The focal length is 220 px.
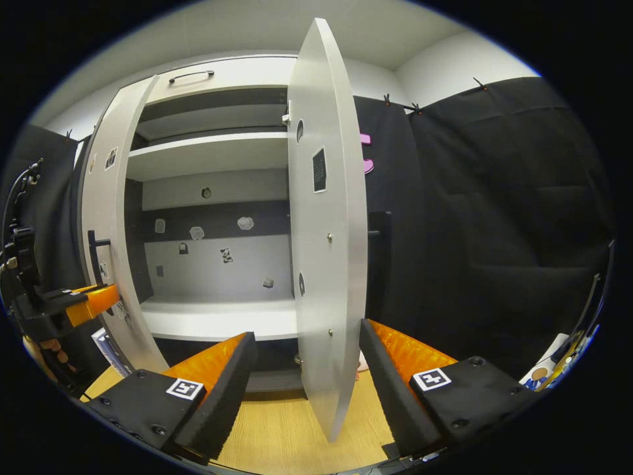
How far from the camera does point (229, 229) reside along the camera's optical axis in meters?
0.355

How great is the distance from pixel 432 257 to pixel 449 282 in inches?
3.77

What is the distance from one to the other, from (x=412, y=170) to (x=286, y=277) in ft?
1.561

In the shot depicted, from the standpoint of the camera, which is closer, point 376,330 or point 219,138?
point 376,330

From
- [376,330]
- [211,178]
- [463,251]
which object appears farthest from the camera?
[463,251]

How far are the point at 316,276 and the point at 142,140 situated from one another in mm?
437

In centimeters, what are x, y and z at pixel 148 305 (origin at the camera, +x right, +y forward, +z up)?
(-29.5, 26.8, -13.5)

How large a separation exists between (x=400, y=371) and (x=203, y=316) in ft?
0.948

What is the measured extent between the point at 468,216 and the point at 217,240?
23.57 inches

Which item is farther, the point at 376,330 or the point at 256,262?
the point at 256,262

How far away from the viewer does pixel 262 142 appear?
0.229m

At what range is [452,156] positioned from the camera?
1.539 feet

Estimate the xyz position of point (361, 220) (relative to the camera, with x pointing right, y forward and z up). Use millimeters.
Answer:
(19, 86, 8)

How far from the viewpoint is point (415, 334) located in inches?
22.56

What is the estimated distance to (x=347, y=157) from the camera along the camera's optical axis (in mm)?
80

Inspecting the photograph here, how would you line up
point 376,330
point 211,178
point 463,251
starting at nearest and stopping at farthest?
point 376,330
point 211,178
point 463,251

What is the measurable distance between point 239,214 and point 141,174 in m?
0.203

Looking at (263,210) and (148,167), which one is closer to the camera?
(148,167)

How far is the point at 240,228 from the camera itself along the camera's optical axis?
0.359m

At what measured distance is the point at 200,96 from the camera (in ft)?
0.647

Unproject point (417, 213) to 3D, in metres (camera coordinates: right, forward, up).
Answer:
(0.285, 0.546, 0.078)

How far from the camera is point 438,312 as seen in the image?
52.1 cm

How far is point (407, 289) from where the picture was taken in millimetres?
555
